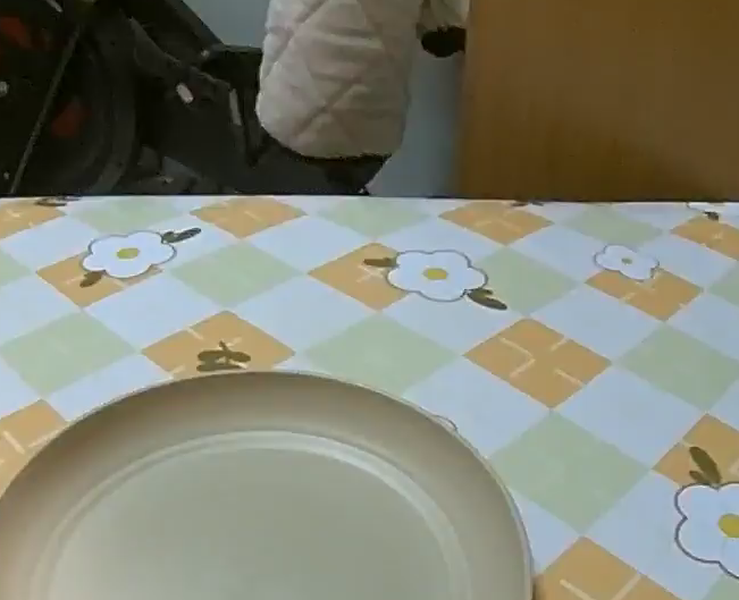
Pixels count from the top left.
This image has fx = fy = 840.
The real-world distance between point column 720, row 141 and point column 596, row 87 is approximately 10.6 centimeters.
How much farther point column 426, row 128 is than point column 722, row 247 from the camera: 69.2 centimeters.
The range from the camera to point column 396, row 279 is 47.9 centimeters.
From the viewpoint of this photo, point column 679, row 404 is 40.0 centimeters away.
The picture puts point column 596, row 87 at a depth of 64.5 centimeters.
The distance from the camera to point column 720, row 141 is 61.7 centimeters.
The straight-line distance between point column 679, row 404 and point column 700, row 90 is 31.3 centimeters.
